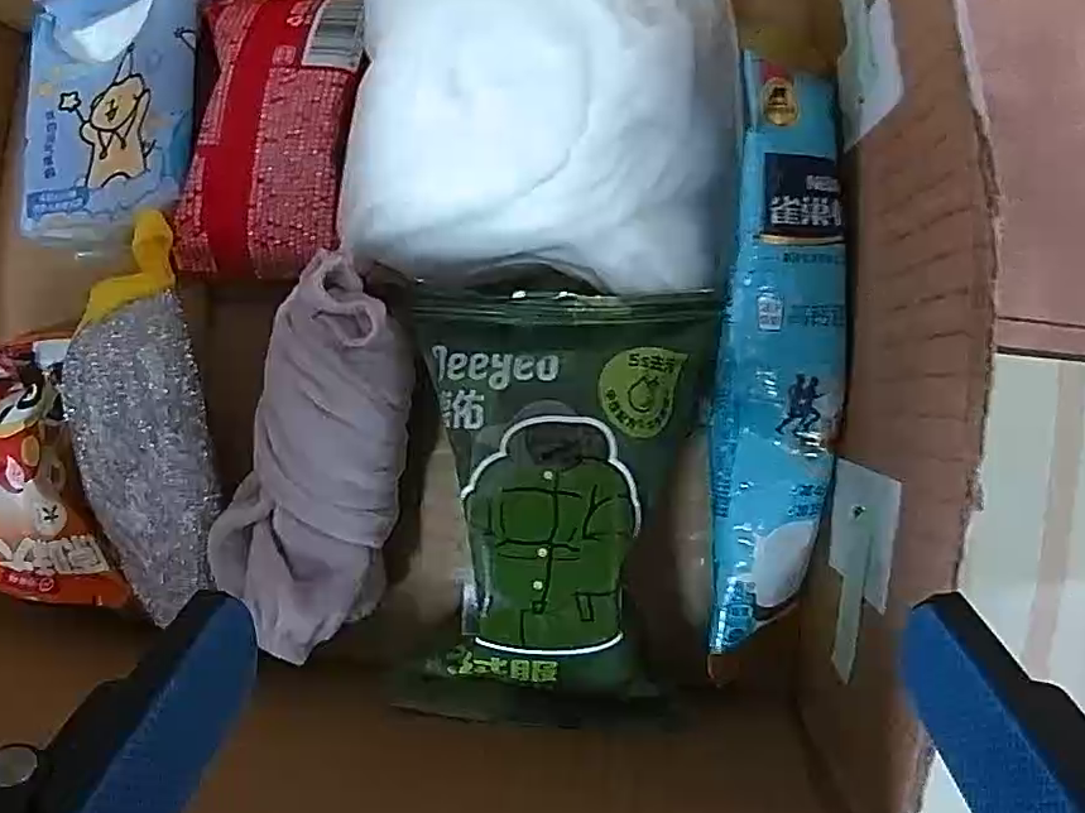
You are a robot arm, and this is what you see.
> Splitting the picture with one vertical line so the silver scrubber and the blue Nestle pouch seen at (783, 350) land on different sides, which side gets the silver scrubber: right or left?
left
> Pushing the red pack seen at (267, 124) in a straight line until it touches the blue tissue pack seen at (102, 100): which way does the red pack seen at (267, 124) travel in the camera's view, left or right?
left
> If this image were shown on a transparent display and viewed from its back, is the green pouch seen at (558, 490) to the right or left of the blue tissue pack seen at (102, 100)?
left
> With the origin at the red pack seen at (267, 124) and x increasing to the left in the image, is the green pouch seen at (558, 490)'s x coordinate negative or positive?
negative
